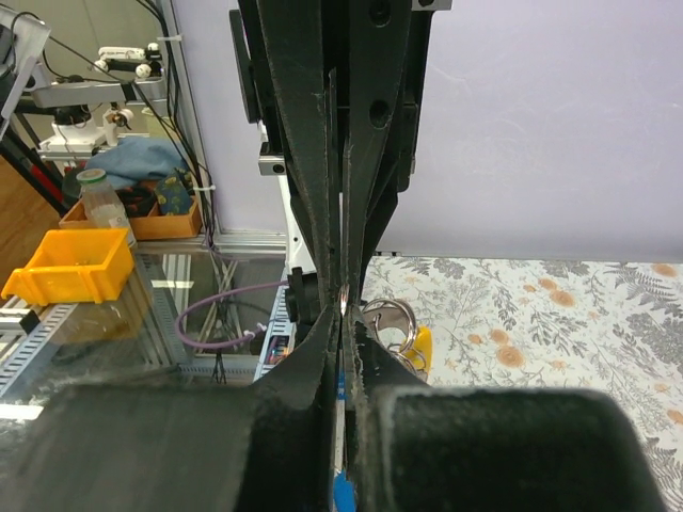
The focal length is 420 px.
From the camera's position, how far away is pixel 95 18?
2020 mm

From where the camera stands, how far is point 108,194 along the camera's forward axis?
74.5 cm

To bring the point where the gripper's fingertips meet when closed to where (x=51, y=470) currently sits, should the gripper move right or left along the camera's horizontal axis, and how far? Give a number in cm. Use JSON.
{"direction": "left", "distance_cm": 2.1}

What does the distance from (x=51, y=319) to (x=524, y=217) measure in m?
0.868

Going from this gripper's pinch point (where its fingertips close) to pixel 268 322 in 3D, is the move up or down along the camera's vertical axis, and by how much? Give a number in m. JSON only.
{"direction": "down", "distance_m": 0.081}

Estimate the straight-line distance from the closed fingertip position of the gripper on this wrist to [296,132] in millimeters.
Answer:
68

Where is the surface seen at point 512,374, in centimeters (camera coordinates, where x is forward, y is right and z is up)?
(58.2, 23.5, -16.0)

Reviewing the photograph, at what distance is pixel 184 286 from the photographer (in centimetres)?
74.5

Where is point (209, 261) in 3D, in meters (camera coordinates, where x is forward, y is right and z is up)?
(0.807, -0.262, -0.002)

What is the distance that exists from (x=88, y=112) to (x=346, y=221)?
1.372 m

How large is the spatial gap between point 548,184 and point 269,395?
0.855 m

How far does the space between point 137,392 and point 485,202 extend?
2.749 ft

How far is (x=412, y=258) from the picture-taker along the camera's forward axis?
805 mm

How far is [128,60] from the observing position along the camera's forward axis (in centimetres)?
163.7

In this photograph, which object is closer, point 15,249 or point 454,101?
point 454,101

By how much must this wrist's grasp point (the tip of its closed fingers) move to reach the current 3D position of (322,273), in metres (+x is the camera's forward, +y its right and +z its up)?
(0.012, -0.008, 0.014)

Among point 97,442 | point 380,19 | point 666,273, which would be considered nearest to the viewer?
point 97,442

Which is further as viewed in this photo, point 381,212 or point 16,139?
point 16,139

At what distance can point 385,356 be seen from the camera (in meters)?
0.096

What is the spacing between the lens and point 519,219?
83.0cm

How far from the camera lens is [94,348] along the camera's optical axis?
62.8 cm

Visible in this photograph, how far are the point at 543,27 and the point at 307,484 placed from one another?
0.757 meters

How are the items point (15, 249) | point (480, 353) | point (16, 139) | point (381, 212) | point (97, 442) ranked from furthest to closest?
point (15, 249) > point (16, 139) > point (480, 353) > point (381, 212) > point (97, 442)

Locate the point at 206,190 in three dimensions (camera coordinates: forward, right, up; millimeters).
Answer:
(805, -268, 136)

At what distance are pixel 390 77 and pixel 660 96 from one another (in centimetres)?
76.0

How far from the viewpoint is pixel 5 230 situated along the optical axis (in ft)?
6.192

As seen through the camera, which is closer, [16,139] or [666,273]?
[666,273]
